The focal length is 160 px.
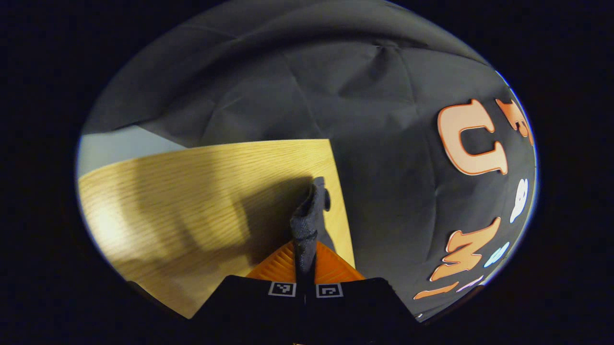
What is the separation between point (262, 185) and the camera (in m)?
0.187

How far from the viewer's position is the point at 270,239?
0.175m

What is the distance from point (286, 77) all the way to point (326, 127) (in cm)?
24.2

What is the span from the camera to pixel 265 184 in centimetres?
19.3

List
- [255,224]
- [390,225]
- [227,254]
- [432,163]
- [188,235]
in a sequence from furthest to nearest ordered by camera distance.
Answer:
[390,225], [432,163], [255,224], [227,254], [188,235]

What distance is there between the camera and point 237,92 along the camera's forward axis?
410 mm

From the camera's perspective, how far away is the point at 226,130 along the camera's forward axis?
0.509 metres

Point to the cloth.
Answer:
(310, 215)

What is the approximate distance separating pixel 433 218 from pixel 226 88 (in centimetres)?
86.0

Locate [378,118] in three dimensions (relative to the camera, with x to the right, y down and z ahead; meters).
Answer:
(0.236, -0.215, 0.431)

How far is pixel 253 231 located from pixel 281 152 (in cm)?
14.3

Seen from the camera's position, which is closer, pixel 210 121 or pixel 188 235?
pixel 188 235

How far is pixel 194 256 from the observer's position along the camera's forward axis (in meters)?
0.087

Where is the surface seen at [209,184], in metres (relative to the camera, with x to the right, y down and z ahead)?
(-0.089, 0.008, 0.121)

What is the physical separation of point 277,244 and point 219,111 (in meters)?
0.540

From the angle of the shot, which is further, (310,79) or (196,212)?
(310,79)

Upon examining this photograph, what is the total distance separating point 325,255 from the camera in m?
0.112

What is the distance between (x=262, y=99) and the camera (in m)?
0.445
